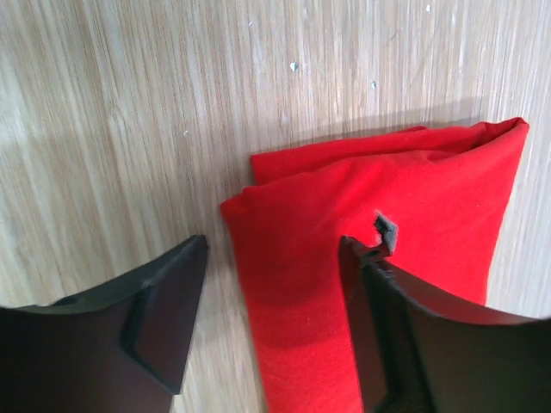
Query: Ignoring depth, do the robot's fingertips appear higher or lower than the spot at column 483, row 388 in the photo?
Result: In the photo, the robot's fingertips appear higher than the spot at column 483, row 388.
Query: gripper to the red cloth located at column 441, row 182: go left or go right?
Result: Going by the photo, right.
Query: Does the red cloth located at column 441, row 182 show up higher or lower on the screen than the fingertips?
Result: The red cloth located at column 441, row 182 is higher in the picture.
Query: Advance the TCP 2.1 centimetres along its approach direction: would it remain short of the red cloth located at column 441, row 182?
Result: yes
